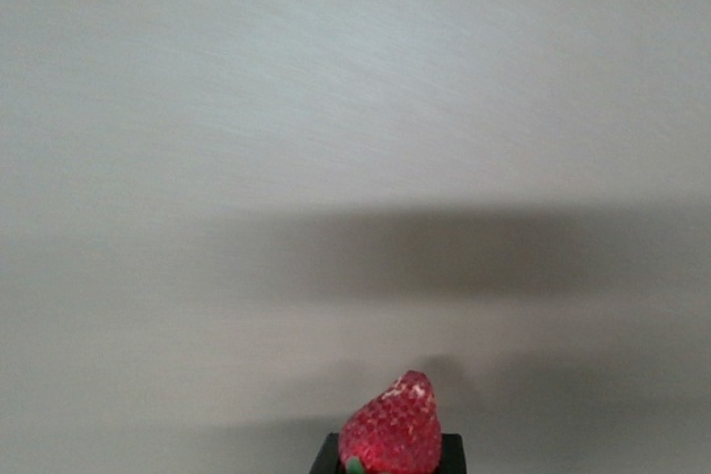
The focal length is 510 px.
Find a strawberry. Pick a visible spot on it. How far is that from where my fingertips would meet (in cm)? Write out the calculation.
Where the fingertips would meet: at (391, 464), depth ≈ 16.4 cm
Strawberry: at (391, 437), depth ≈ 13.3 cm
Forward = object depth − fingertip depth = 13.3 − 16.4 = -3.1 cm
Right of the fingertips ≈ 0.2 cm
Down from the fingertips ≈ -1.9 cm
Total distance = √(forward² + right² + down²) = √((-3.1)² + 0.2² + (-1.9)²) = 3.6 cm
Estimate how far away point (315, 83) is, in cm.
15.3
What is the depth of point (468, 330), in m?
0.171
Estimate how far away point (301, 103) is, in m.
0.154
